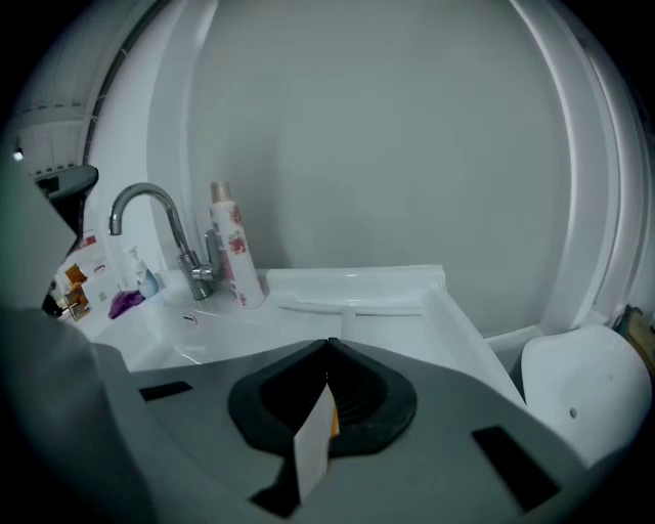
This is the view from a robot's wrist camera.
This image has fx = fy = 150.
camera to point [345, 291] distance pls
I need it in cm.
26.5 centimetres
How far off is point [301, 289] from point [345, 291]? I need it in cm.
8.0 centimetres
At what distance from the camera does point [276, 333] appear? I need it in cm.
21.1 centimetres
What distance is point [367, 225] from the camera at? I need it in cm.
35.9 centimetres
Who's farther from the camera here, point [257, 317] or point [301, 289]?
point [301, 289]
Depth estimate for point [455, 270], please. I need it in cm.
35.1 centimetres
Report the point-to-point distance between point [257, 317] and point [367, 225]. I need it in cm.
30.5 centimetres
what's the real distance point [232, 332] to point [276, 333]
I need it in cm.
7.7 centimetres
